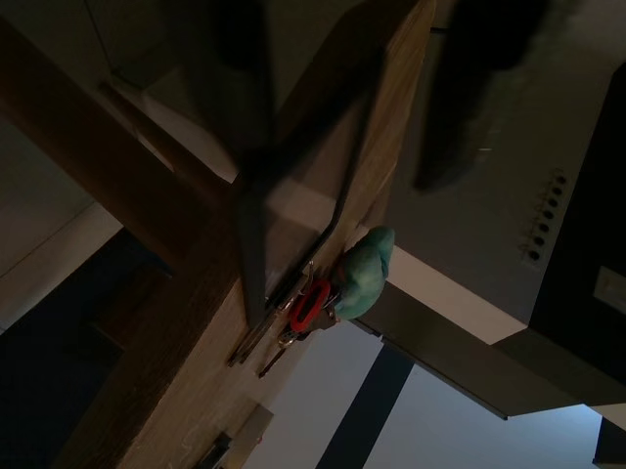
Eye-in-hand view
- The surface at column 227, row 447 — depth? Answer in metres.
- 0.310 m
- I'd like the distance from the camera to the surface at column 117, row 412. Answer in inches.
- 4.9 in
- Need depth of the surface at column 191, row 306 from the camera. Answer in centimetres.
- 12.4 cm
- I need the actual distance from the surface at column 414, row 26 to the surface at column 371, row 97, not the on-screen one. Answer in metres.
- 0.042 m
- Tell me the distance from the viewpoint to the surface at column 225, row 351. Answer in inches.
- 6.4 in
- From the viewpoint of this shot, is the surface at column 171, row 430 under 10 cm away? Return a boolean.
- false
